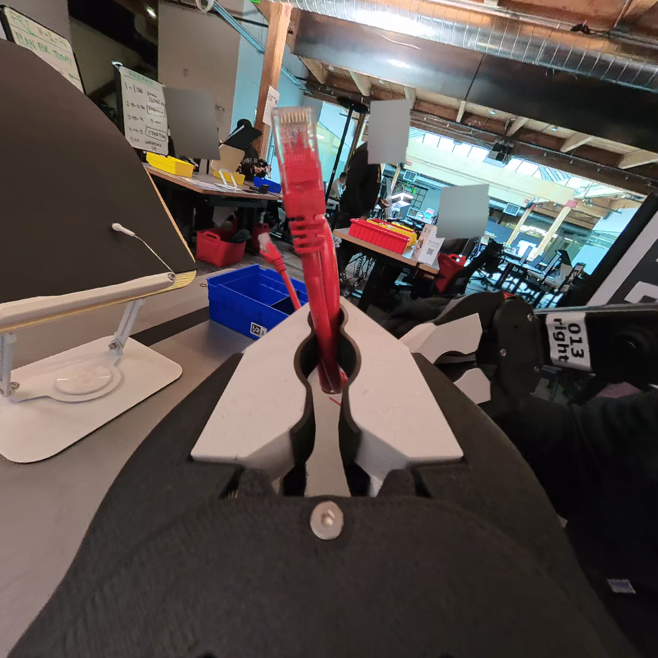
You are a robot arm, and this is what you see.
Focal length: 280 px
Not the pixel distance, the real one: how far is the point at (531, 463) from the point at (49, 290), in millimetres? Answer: roughly 606 millimetres
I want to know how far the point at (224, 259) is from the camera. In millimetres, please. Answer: 2759 millimetres.
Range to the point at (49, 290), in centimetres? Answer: Roughly 29 centimetres from the viewpoint.
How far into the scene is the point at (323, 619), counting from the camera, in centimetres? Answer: Its depth is about 4 centimetres.
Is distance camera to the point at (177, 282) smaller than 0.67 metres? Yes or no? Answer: Yes.
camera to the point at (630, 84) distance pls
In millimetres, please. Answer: Roughly 2589 millimetres.
